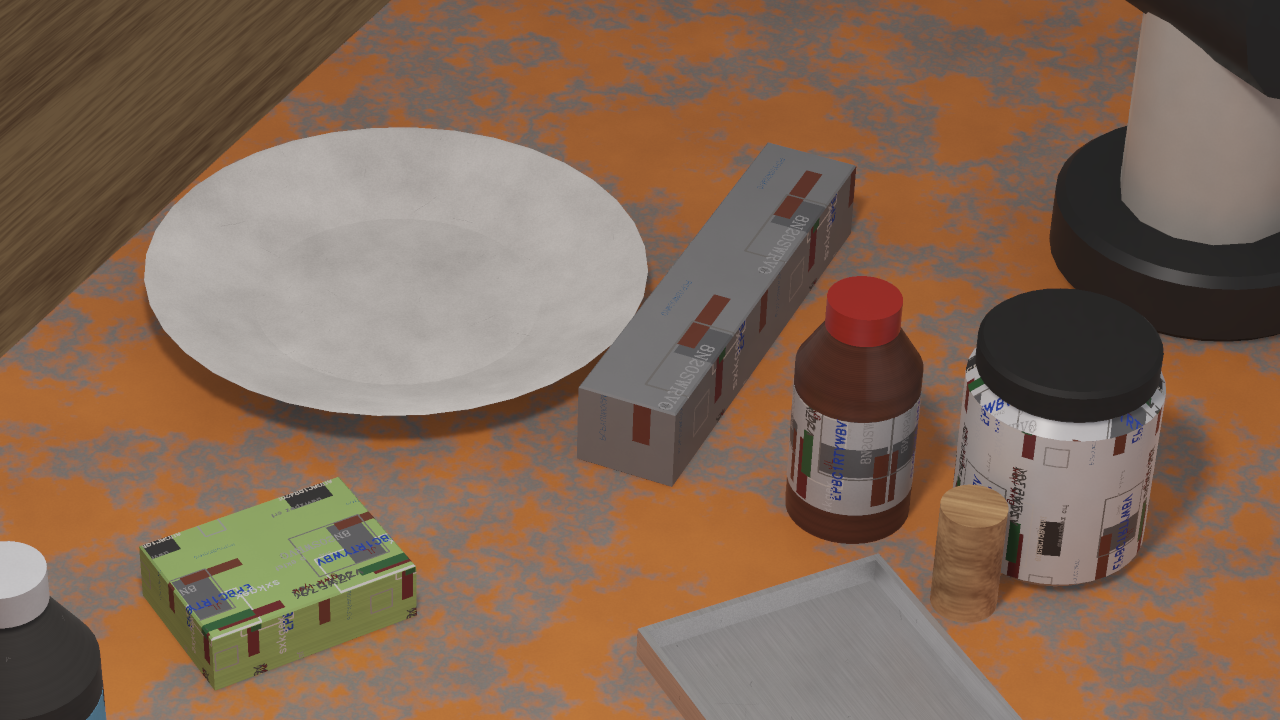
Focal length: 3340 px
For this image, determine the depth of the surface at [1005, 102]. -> 5 feet.
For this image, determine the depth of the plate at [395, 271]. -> 5 feet.
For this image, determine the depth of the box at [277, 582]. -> 4 feet.
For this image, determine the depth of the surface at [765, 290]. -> 5 feet.
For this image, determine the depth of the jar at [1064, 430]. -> 4 feet.
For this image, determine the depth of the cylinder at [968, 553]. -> 4 feet.
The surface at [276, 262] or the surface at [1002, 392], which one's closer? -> The surface at [1002, 392].
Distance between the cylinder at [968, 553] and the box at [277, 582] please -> 1 foot.
